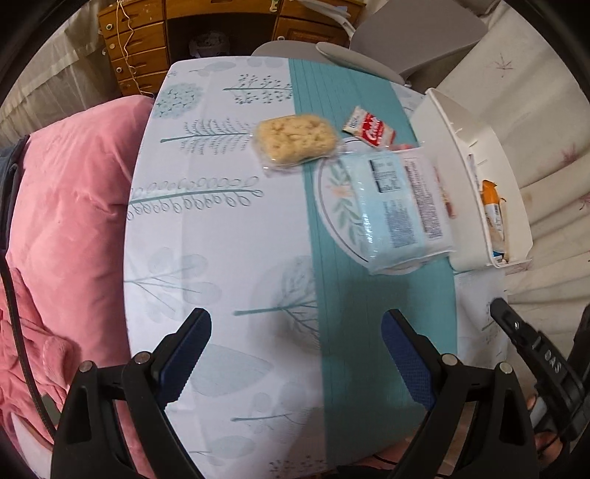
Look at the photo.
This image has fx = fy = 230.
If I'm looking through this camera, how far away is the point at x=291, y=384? 19.8 cm
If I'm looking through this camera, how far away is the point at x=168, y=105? 23.1 cm
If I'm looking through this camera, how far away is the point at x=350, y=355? 21.7 cm
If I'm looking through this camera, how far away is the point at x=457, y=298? 26.5 cm
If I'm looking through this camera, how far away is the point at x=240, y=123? 24.6 cm
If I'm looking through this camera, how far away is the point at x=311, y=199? 24.3 cm
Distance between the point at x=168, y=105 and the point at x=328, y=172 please 24.1 cm
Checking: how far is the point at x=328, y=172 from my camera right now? 25.6 cm
